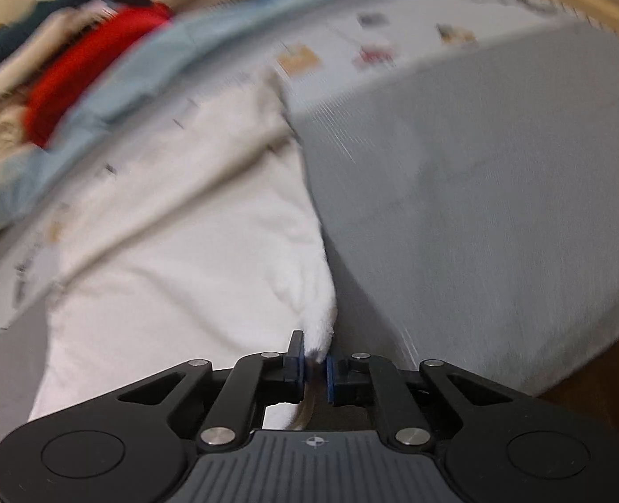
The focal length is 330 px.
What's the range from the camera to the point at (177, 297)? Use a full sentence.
Looking through the camera, the point at (177, 297) is about 32.2 centimetres away.
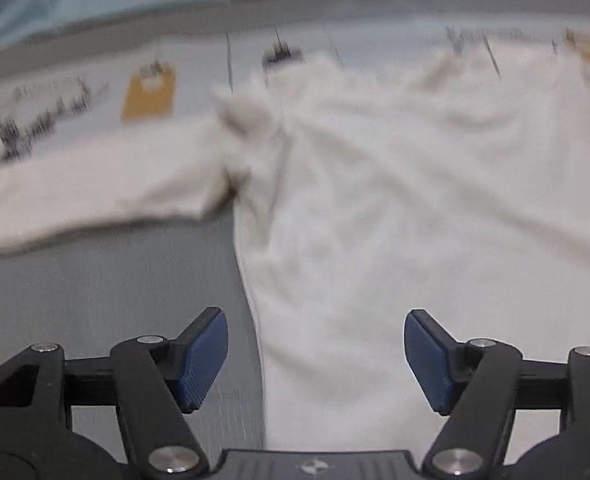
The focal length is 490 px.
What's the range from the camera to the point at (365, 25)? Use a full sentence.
Looking through the camera, the point at (365, 25) is about 62.8 centimetres away.
